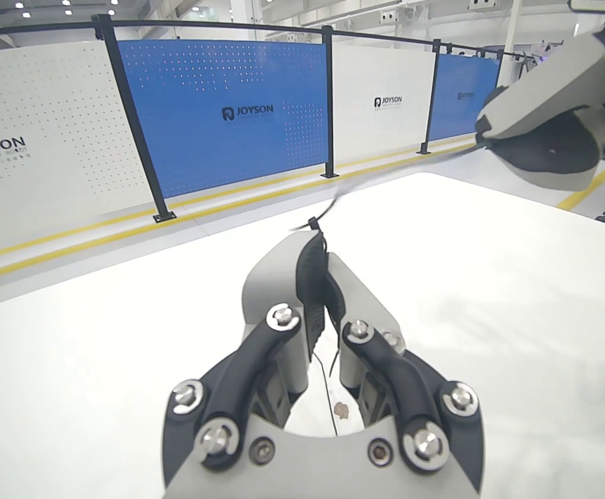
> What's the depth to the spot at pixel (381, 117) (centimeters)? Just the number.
277
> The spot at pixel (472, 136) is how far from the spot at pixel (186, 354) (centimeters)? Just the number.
445
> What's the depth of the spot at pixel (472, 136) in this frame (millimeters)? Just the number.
3652
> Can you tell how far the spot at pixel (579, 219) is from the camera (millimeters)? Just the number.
435
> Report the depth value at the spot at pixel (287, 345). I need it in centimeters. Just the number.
9
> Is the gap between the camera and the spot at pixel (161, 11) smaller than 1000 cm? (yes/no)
yes
